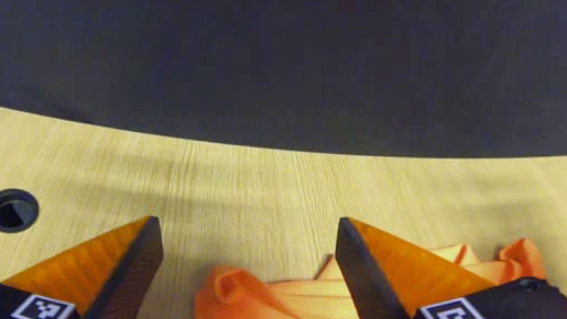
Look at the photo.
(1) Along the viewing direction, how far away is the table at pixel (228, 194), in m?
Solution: It's 0.337 m away.
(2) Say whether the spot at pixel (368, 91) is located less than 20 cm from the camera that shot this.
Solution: no
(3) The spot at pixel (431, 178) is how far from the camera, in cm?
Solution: Close to 41.6 cm.
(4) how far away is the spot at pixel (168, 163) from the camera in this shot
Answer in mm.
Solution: 344 mm, roughly.
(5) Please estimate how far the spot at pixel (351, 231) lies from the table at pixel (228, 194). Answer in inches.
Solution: The distance is about 8.5 in.
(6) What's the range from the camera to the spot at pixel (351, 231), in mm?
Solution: Close to 137 mm.
